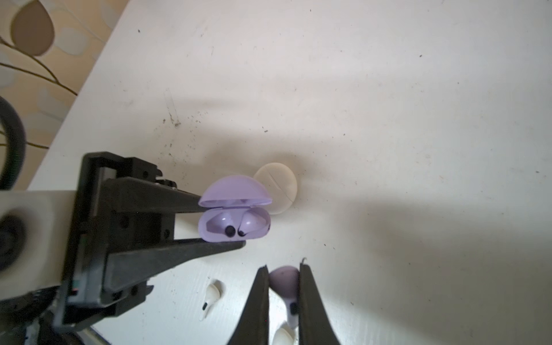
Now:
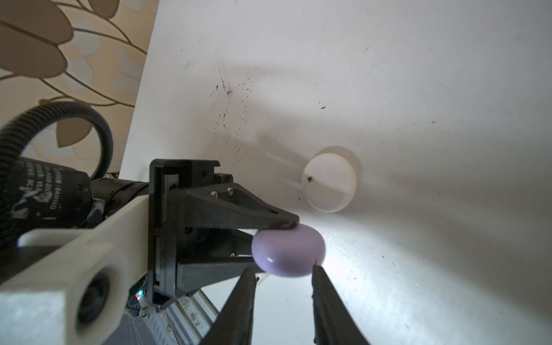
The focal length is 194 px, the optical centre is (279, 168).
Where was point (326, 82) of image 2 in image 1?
[266, 112]
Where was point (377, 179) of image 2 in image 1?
[312, 179]
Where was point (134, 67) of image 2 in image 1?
[58, 107]
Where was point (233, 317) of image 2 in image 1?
on the gripper
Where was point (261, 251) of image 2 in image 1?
moved
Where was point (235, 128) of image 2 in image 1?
[183, 155]
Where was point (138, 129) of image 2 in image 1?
[52, 169]
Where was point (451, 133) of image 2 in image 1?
[356, 140]
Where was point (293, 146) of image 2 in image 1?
[241, 164]
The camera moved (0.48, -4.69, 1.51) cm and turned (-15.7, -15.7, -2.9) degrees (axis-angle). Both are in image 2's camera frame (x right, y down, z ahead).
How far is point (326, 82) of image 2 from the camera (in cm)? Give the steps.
In image 1: (266, 112)
Lens distortion: small
Corrected for the turn = (266, 112) rotated by (15.7, 15.7, 2.9) degrees = (327, 46)
Disparity in y = 46 - 82 = -36 px
Pixels from centre = 46 - 168 = -122 px
Depth = (focal length × move down - pixels from centre × move ahead) / disparity = (194 × (-4.69) - (-122) × 1.51) / (-36) = (-909.86 - (-184.22)) / (-36) = -725.64 / (-36) = 20.2 cm
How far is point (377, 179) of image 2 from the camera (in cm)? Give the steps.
In image 1: (312, 179)
Lens distortion: small
Corrected for the turn = (312, 179) rotated by (15.7, 15.7, 2.9) degrees = (373, 127)
Disparity in y = 127 - 179 = -52 px
Pixels from centre = 127 - 168 = -41 px
Depth = (focal length × move down - pixels from centre × move ahead) / disparity = (194 × (-4.69) - (-41) × 1.51) / (-52) = (-909.86 - (-61.91)) / (-52) = -847.95 / (-52) = 16.3 cm
